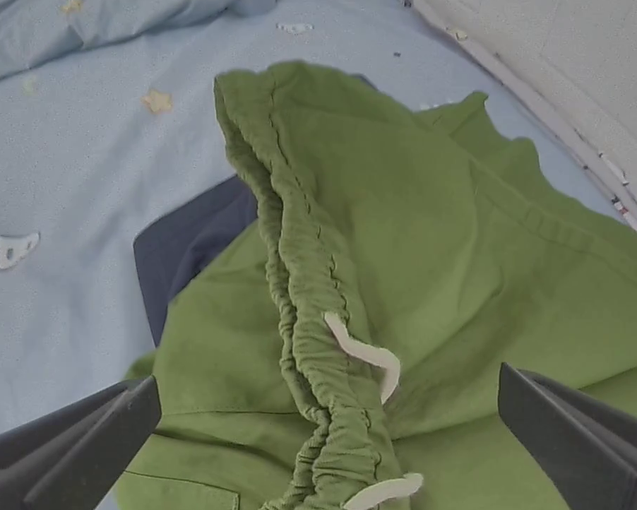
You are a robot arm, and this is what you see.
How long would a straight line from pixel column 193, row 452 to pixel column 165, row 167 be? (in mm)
228mm.
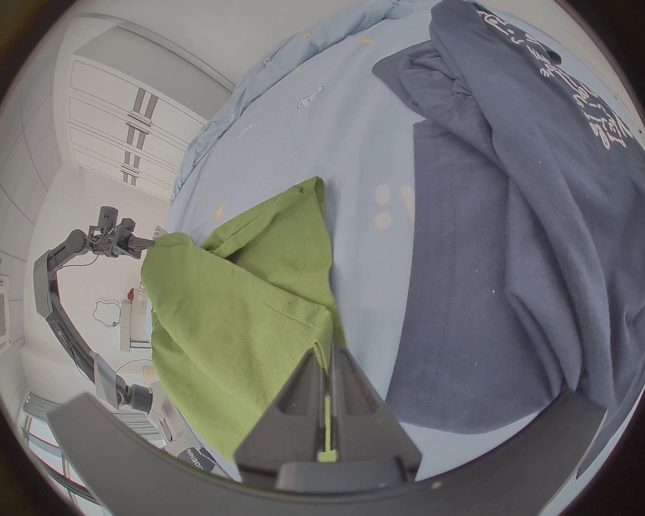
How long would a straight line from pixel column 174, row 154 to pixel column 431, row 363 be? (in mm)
2032mm.
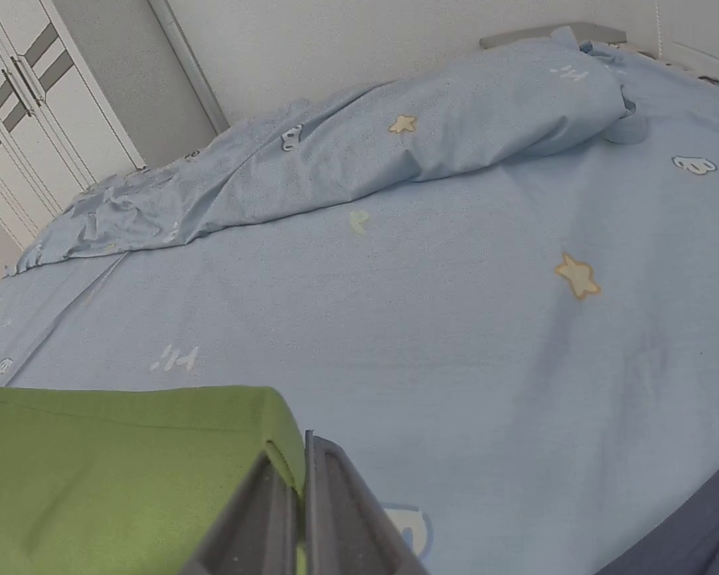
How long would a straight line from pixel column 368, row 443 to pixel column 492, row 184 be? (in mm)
286mm.
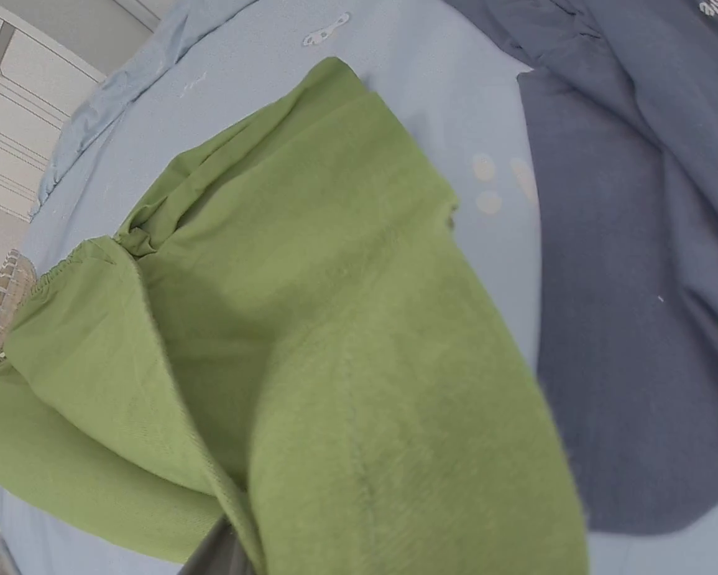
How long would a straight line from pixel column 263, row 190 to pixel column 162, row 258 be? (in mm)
76mm.
